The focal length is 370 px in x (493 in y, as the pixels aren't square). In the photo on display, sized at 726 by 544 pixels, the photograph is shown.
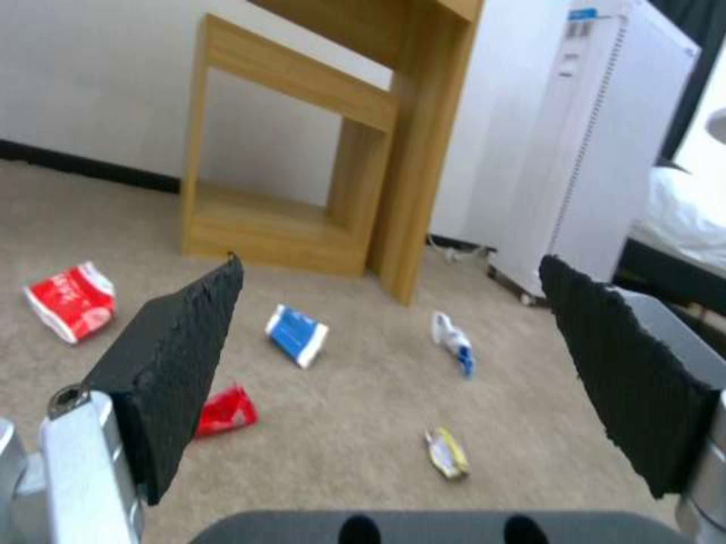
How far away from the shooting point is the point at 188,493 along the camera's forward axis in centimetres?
46.9

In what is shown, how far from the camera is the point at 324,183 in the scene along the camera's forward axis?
64.44 inches

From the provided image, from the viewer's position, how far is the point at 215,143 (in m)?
1.409

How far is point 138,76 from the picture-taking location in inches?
49.14

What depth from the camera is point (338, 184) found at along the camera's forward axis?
143.4 cm

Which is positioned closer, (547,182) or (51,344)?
(51,344)

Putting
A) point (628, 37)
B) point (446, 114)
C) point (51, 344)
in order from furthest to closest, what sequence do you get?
1. point (628, 37)
2. point (446, 114)
3. point (51, 344)

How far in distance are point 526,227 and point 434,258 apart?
16.64 inches

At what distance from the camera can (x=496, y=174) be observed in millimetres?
2088

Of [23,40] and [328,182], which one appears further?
[328,182]

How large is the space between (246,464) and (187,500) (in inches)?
3.43

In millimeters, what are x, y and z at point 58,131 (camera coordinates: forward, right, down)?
(1192, -996, -327)

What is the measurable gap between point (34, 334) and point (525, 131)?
7.163 feet

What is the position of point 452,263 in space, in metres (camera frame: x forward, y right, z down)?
(1.823, 0.430, -0.013)

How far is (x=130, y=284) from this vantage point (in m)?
0.811

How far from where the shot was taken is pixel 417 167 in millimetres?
1162

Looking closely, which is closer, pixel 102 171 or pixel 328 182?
pixel 102 171

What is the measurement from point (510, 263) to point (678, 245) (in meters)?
1.175

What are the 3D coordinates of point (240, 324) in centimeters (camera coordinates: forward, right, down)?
(81.6, -27.5, 9.6)

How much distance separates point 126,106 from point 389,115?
90.0 cm

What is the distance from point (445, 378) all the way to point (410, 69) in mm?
786

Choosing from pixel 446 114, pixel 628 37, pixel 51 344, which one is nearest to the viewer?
pixel 51 344

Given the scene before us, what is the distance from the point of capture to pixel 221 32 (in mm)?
914
